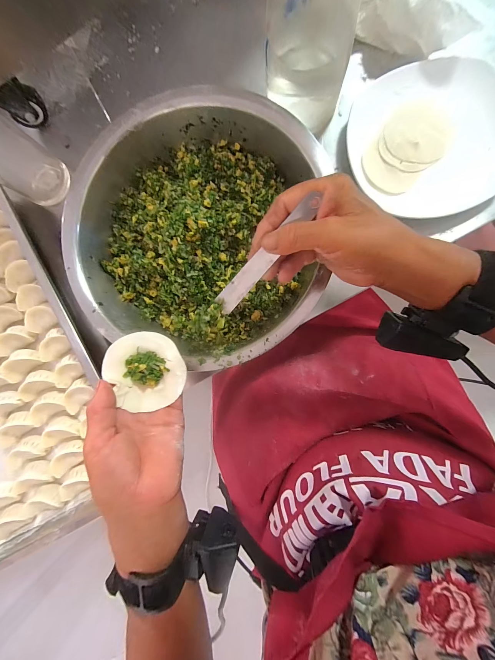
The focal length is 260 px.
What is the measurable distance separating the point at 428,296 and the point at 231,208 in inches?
8.08

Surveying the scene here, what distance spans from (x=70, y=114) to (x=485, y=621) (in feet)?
2.15

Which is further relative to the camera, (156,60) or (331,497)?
(156,60)

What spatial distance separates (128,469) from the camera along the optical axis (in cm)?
18.9

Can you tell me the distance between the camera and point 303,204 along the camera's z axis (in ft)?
0.62

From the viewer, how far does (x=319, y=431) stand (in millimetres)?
320

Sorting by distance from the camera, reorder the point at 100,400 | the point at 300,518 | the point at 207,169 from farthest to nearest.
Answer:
the point at 207,169
the point at 300,518
the point at 100,400

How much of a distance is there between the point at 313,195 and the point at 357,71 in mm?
278

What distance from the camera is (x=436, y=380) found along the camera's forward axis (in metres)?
0.36

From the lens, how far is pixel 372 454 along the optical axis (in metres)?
0.27

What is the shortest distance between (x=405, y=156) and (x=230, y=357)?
31.3 centimetres

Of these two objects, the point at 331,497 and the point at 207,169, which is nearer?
the point at 331,497

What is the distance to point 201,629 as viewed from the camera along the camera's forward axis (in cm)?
23.5

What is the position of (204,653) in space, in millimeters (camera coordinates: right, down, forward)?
(-40, 301, 238)

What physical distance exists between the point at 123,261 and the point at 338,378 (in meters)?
0.34

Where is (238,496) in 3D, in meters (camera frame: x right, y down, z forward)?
(-0.013, 0.238, 0.365)

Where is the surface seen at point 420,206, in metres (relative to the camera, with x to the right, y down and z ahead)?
(0.201, -0.144, 0.298)

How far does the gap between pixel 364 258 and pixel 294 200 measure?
6.7 centimetres

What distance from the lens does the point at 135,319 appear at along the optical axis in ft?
1.00

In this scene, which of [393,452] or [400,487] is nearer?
[400,487]

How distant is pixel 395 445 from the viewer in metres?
0.28

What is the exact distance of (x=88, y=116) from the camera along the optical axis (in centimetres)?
37.2

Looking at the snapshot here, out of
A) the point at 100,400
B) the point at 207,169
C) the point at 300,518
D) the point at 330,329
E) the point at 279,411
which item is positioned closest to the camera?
the point at 100,400
